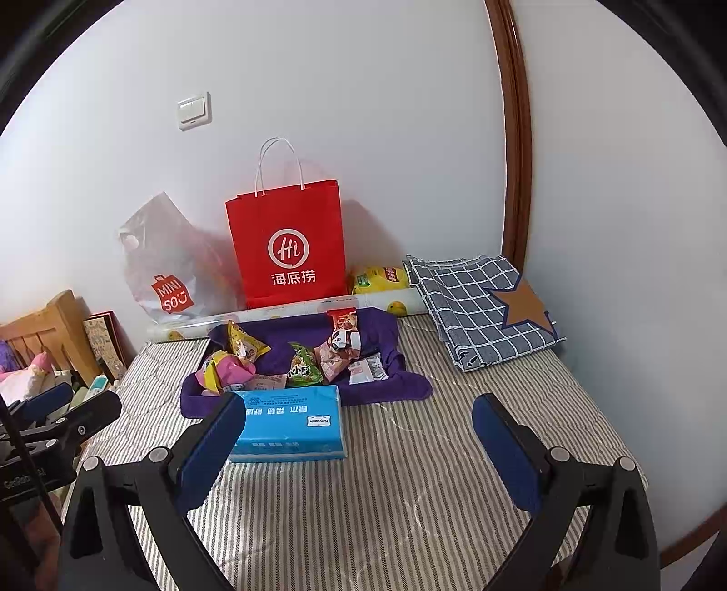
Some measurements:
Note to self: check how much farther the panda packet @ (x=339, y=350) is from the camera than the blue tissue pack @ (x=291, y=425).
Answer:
roughly 5 inches
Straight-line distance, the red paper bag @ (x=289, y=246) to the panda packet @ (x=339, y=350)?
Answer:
roughly 10 inches
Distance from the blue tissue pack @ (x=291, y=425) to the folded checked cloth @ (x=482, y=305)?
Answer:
roughly 17 inches
